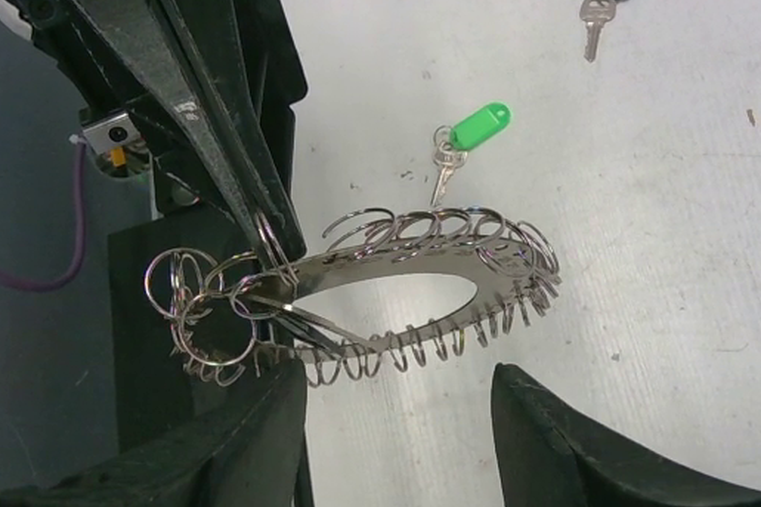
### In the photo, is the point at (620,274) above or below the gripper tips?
Above

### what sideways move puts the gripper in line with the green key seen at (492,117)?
6 cm to the right

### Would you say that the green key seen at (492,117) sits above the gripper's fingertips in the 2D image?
Yes

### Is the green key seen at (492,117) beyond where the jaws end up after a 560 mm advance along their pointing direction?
No

